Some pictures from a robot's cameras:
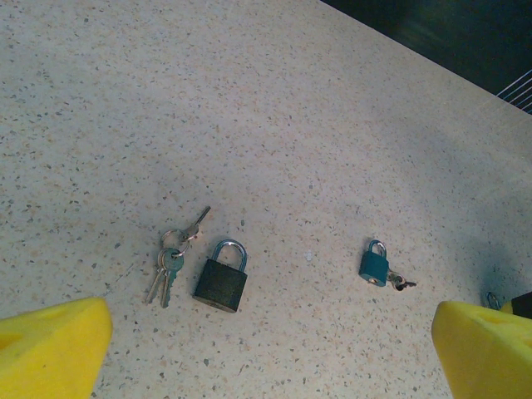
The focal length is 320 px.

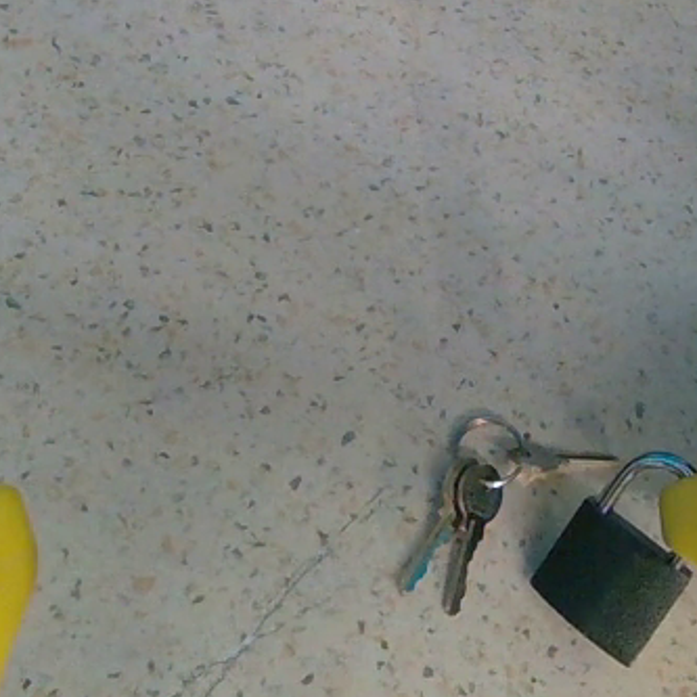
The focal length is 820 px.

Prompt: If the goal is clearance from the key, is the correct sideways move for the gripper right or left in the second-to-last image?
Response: right

